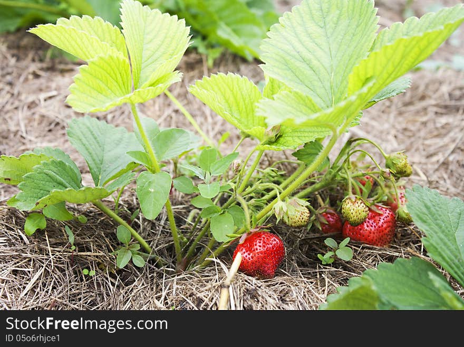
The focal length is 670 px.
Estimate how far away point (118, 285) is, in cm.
44.4
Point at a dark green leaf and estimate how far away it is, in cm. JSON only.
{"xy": [153, 192], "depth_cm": 39.9}
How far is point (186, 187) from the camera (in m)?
0.425
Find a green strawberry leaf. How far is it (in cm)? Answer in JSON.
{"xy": [83, 37], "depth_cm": 37.4}
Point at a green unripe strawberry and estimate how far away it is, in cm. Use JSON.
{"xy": [293, 212], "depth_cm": 41.1}
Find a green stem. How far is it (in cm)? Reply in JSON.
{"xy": [157, 170], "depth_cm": 41.2}
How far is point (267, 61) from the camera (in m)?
0.396
